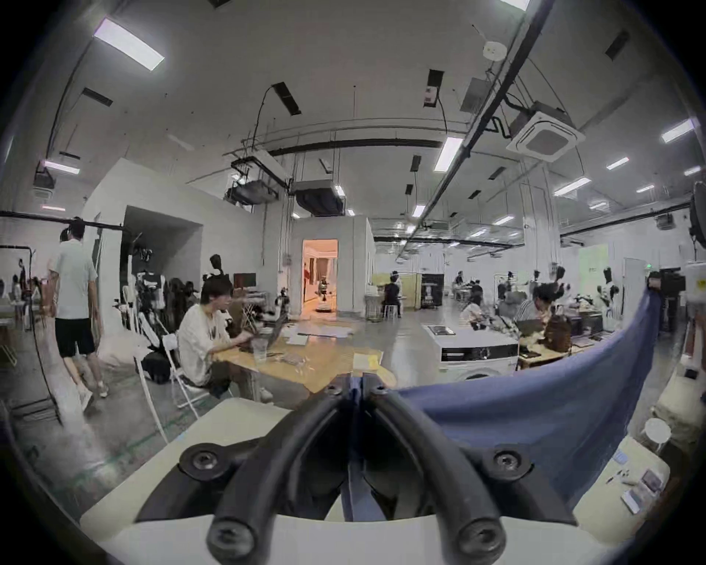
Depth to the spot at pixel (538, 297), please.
around 1.29 m

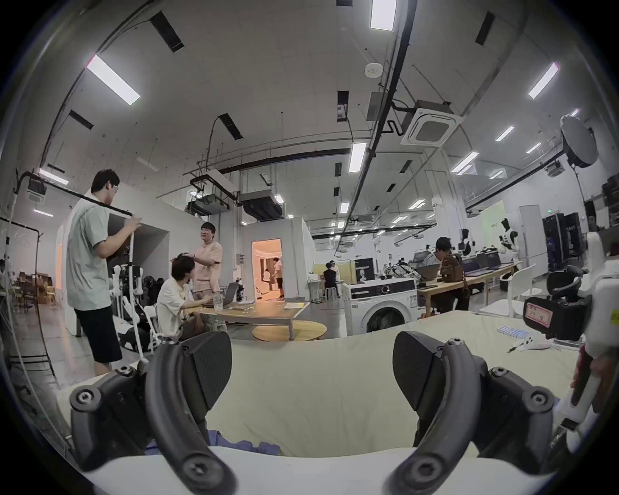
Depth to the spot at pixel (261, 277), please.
around 6.54 m

